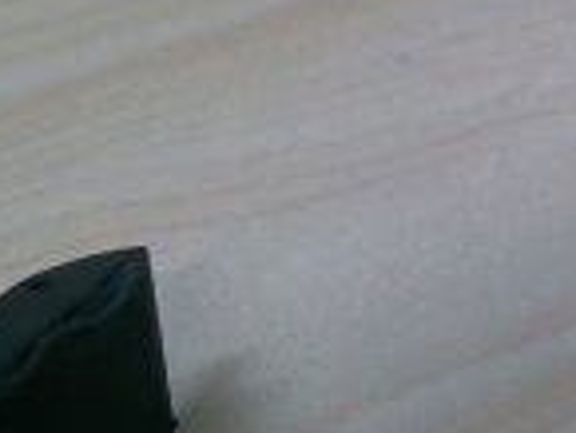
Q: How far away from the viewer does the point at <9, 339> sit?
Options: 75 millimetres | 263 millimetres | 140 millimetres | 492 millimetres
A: 75 millimetres
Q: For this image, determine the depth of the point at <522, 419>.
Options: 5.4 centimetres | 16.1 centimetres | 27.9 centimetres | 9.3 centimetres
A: 9.3 centimetres
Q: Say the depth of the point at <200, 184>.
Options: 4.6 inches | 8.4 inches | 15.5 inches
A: 4.6 inches
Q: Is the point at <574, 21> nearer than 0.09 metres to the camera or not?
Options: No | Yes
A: No
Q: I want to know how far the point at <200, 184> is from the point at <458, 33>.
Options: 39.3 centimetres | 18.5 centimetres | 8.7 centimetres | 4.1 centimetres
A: 4.1 centimetres
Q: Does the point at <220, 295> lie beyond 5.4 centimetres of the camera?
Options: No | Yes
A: Yes
